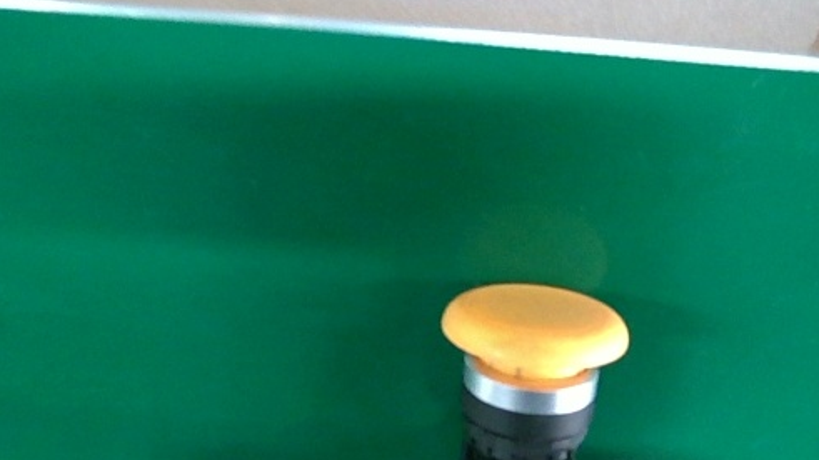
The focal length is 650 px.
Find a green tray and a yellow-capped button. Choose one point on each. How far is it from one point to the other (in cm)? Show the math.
Green tray: at (217, 220), depth ≈ 14.5 cm
Yellow-capped button: at (532, 332), depth ≈ 13.3 cm
Difference in the image plane ≈ 7.4 cm
Depth difference = 14.5 − 13.3 = 1.2 cm
Distance = √(difference in the image plane² + depth difference²) = √(7.4² + 1.2²) = 7.5 cm
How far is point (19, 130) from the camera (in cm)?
13.9
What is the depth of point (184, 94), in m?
0.135
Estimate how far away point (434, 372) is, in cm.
15.7
